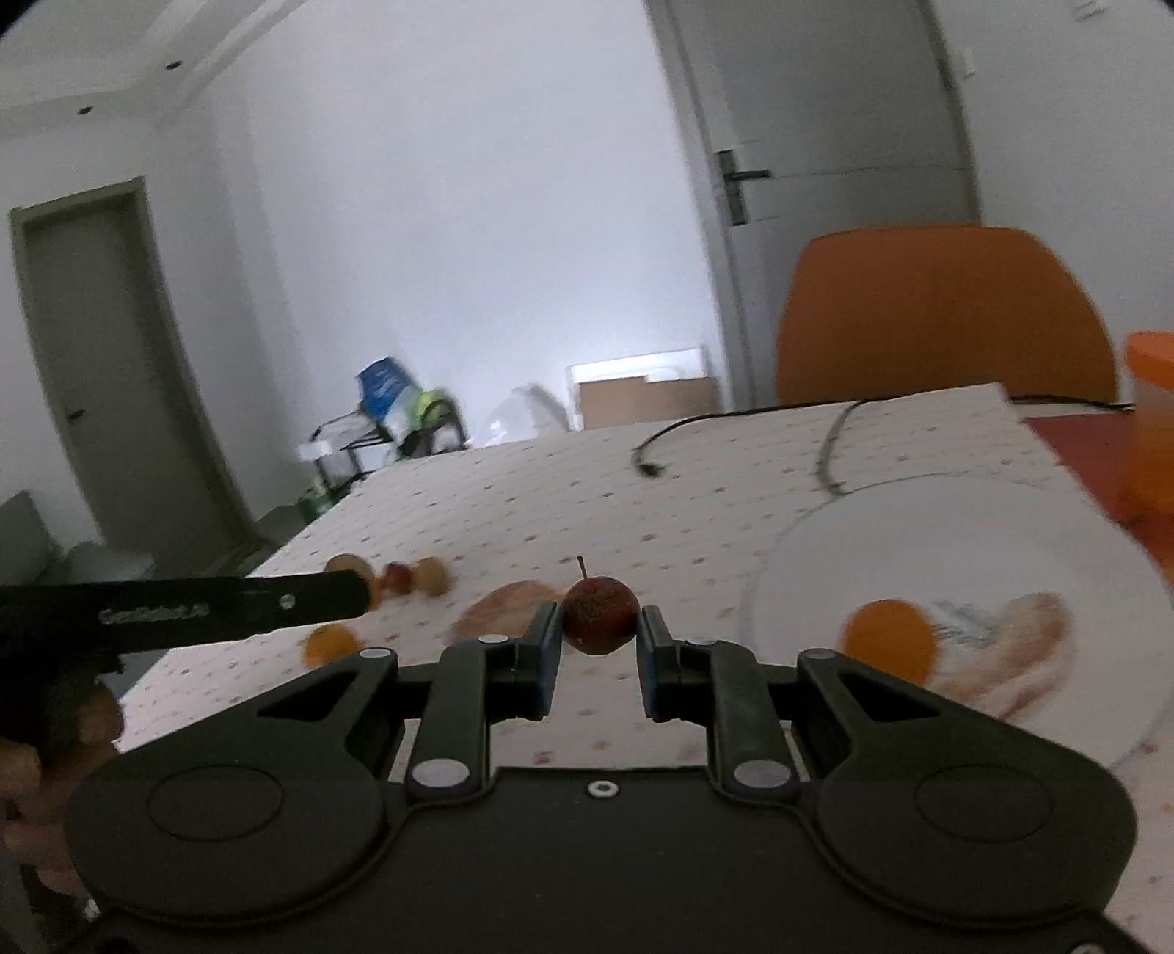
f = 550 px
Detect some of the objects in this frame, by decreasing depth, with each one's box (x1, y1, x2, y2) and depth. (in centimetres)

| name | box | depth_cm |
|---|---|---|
| cardboard box | [579, 377, 721, 429] | 178.4 |
| white plastic bag | [470, 385, 570, 448] | 174.7 |
| orange chair | [776, 225, 1118, 404] | 61.5 |
| small brown fruit | [383, 562, 414, 597] | 36.9 |
| small brown fruit | [412, 557, 451, 598] | 36.3 |
| brown oval food | [451, 580, 563, 642] | 30.7 |
| small brown fruit | [302, 623, 362, 669] | 28.6 |
| orange fruit | [841, 600, 938, 685] | 19.1 |

